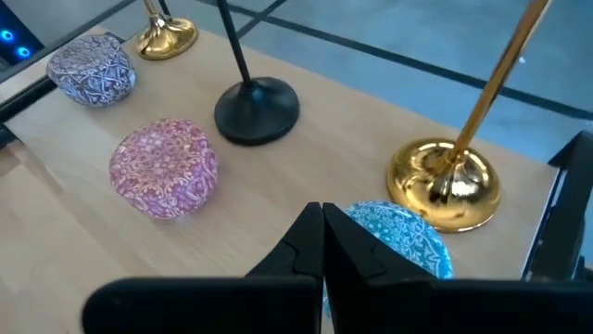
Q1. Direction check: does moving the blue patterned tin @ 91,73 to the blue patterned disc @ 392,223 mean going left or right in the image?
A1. right

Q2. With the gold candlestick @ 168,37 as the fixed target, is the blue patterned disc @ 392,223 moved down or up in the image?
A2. up

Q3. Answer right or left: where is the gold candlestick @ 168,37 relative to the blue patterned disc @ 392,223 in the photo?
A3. left

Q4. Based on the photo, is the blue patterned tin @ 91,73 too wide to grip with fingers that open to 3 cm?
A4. yes

